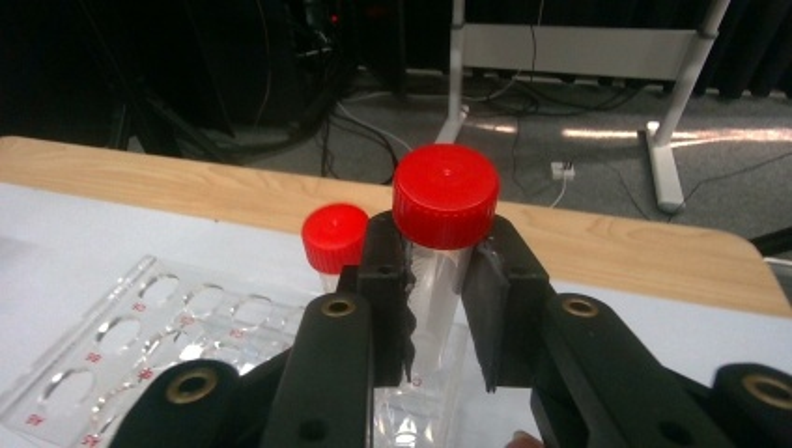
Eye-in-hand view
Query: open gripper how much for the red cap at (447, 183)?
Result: 0.6 in
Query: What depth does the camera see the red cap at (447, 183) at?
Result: 2.6 in
